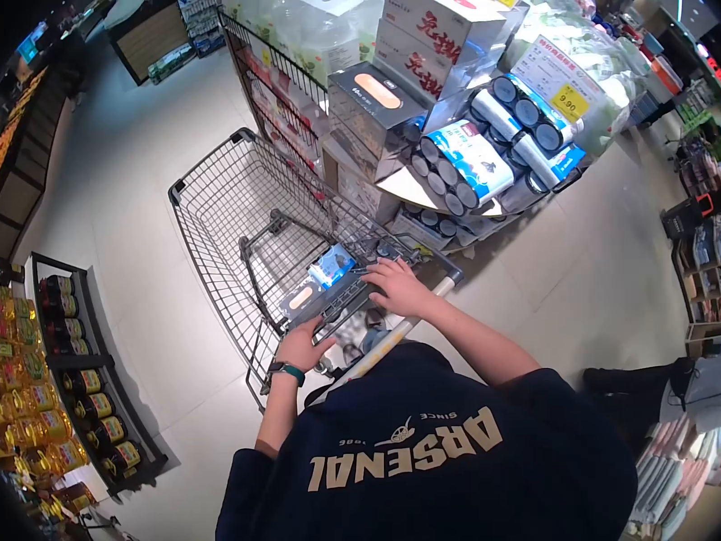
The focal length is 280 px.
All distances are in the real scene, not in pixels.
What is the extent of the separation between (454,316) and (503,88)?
1.368 feet

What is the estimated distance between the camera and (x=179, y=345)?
4.784ft

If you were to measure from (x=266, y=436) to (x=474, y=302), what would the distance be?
54.69 inches

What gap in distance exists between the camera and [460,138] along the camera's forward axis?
1.428 feet

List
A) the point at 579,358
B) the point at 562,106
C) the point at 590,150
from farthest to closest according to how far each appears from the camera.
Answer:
1. the point at 579,358
2. the point at 590,150
3. the point at 562,106

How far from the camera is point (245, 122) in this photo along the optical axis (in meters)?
1.566

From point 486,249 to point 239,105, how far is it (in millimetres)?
1880

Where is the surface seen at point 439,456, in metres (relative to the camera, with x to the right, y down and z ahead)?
(0.074, 0.182, 0.218)

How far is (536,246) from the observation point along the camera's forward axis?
151.1cm

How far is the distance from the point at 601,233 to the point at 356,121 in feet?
7.193

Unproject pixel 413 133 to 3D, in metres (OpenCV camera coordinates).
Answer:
(0.100, -0.265, 0.484)

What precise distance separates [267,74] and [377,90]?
628mm

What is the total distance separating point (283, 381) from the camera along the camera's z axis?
450 millimetres

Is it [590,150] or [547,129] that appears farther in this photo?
[590,150]

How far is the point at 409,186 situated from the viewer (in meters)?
0.528

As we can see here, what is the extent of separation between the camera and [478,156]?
43.3cm

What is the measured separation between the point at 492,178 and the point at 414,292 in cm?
25.1

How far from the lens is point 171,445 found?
3.623 feet

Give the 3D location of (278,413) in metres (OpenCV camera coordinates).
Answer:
(-0.146, 0.250, 0.425)

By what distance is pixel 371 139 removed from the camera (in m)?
0.414

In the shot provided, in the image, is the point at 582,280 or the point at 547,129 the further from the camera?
the point at 582,280

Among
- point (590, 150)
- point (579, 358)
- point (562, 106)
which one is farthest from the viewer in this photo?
point (579, 358)
